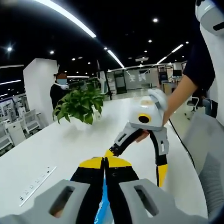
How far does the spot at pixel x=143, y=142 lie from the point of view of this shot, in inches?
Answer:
18.3 in
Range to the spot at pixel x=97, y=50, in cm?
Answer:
351.7 cm
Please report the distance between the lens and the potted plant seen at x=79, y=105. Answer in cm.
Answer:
59.9 cm
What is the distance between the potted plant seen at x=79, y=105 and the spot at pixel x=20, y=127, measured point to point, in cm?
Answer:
230.1 cm
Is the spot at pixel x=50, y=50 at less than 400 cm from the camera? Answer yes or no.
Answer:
yes
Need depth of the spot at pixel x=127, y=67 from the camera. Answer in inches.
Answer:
214.0 in
